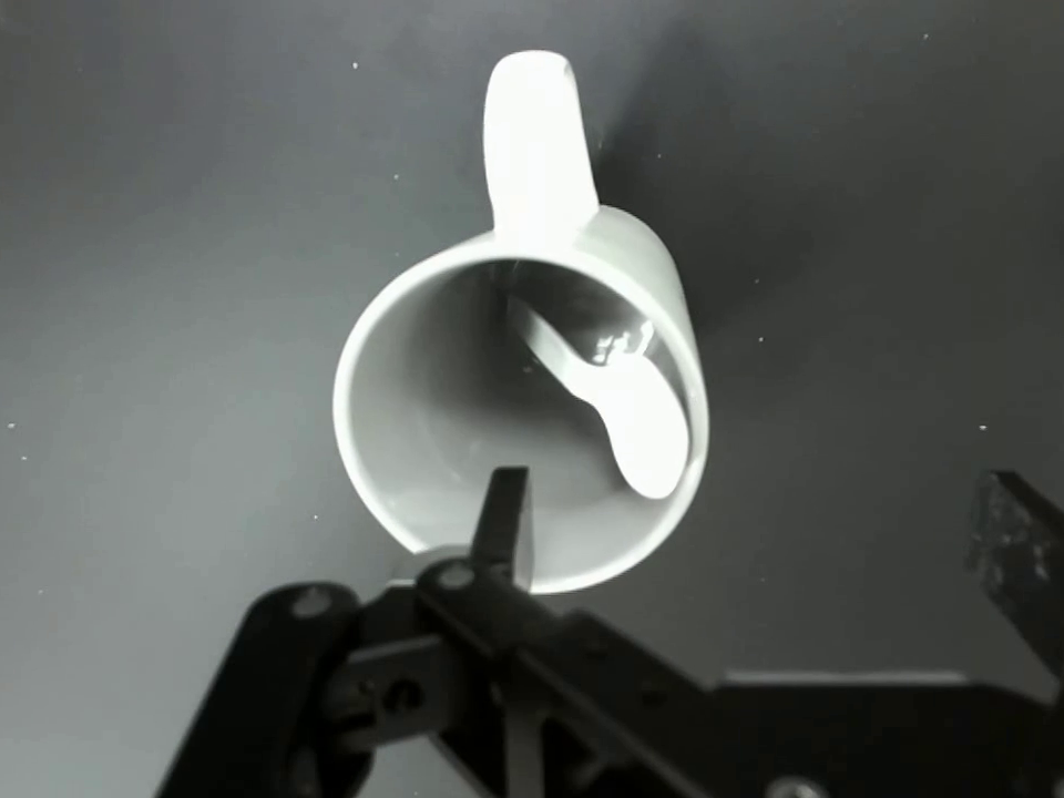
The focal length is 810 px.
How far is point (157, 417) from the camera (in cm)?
33.9
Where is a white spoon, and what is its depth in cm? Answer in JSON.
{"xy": [621, 386], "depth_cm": 19.8}
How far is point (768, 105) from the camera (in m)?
0.269
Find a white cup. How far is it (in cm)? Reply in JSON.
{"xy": [443, 417], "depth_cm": 23.4}
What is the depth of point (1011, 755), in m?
0.085
